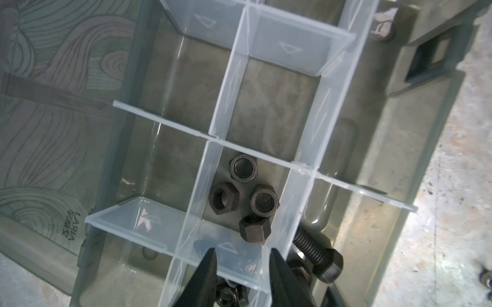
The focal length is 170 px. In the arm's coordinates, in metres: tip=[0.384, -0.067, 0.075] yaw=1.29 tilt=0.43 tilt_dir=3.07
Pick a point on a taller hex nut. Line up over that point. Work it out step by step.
Taller hex nut: at (224, 193)
Spot straight below the gripper: (249, 218)
Gap right in the picture ≈ -0.022 m
Gap up in the picture ≈ 0.015 m
Picture right, in the arm's axes = (cos(yaw), sin(yaw)) = (cos(1.29), sin(1.29)) = (0.277, 0.961)
Picture up, in the arm's axes = (-sin(yaw), cos(yaw)) = (-0.961, 0.277)
Move = gap right · picture right + gap up · picture up = -0.022 · (0.277, 0.961) + 0.015 · (-0.961, 0.277) = (-0.021, -0.017) m
Goal = tip + move = (0.384, -0.067) + (-0.021, -0.017) = (0.363, -0.084) m
Distance to move = √((-0.021)² + (-0.017)²) = 0.027 m
Lined up before the move (within 0.02 m)? 0.027 ≥ 0.02, so no
